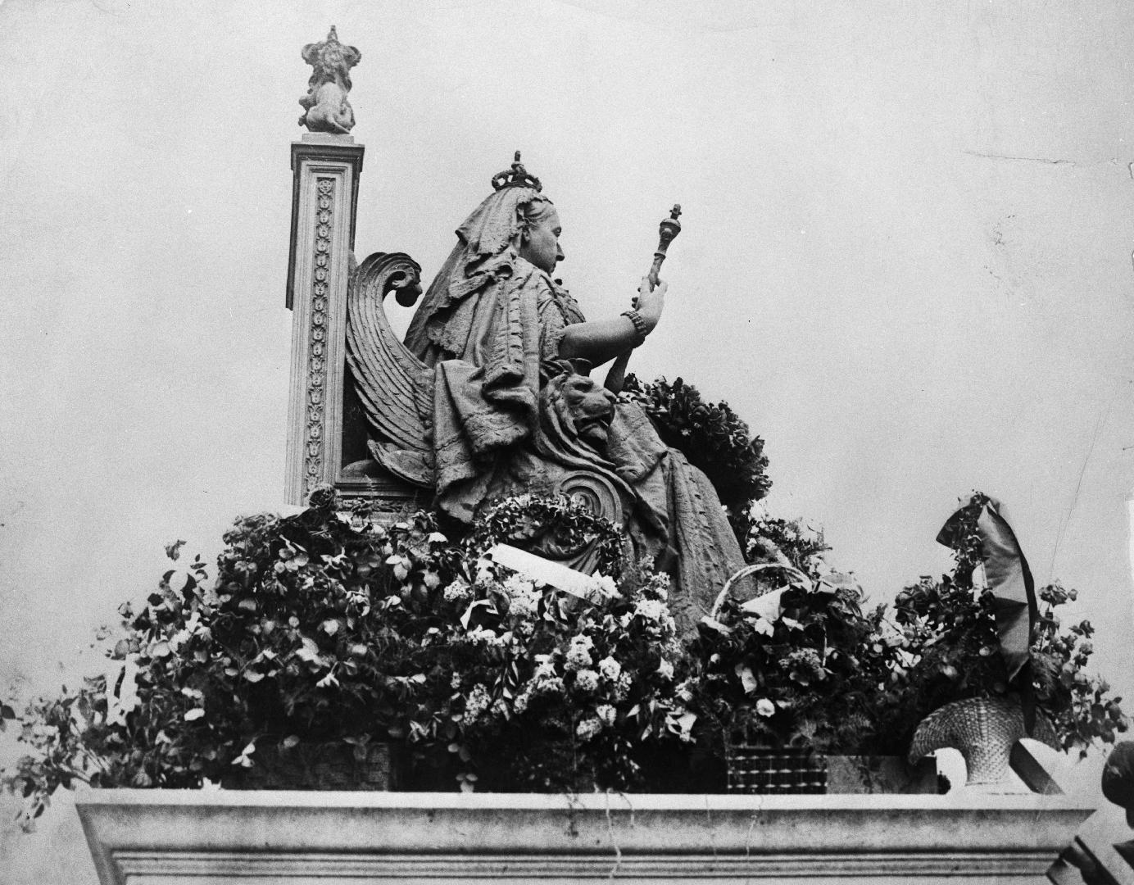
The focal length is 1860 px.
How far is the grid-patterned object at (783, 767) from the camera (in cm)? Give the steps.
Opposite edges: (726, 770), (826, 770)
Physical size ≈ 33.9 cm
Apparent size = 826 − 726 = 100 px
Distance = focal length × physical size / apparent size = 1860 × 33.9 / 100 = 630.5 cm
